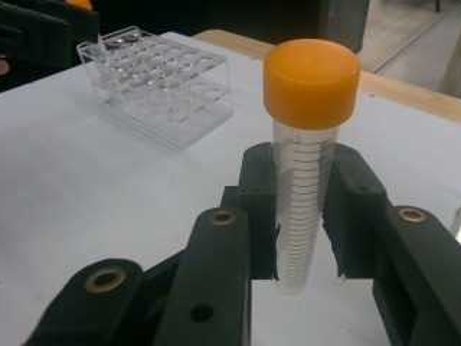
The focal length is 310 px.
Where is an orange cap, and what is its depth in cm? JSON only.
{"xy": [311, 68], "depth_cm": 5.8}
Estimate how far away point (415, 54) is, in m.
2.182
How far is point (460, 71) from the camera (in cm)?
138.3
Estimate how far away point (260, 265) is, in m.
0.079
